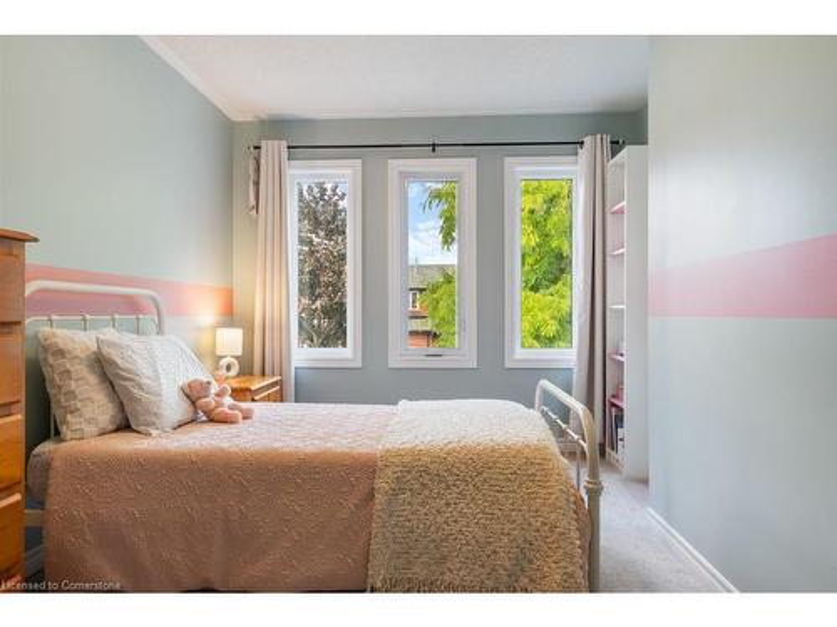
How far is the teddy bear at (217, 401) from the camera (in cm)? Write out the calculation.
Endpoints: (182, 389), (253, 410)
Physical size ≈ 33.0 cm
Apparent size = √((253 - 182)² + (410 - 389)²) = 74 px
Focal length ≈ 520 px
Distance from the camera = focal length × physical size / apparent size = 520 × 33.0 / 74 = 231.9 cm
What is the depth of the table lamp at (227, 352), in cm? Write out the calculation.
Endpoints: (229, 327), (229, 377)
Physical size ≈ 35.3 cm
Apparent size = 377 - 327 = 50 px
Distance from the camera = focal length × physical size / apparent size = 520 × 35.3 / 50 = 367.1 cm
